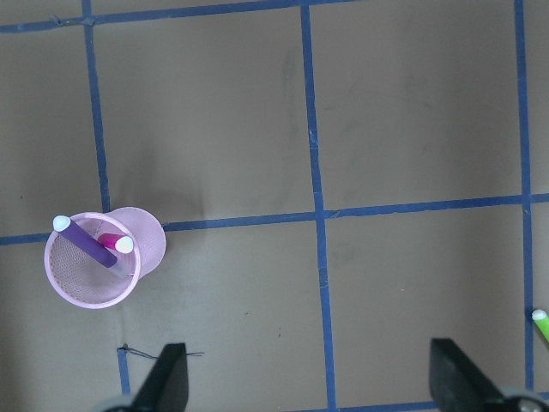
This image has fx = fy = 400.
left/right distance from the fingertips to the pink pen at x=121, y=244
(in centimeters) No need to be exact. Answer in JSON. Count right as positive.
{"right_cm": -15}
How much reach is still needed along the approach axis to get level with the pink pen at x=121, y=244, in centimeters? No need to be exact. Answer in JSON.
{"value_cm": 20}
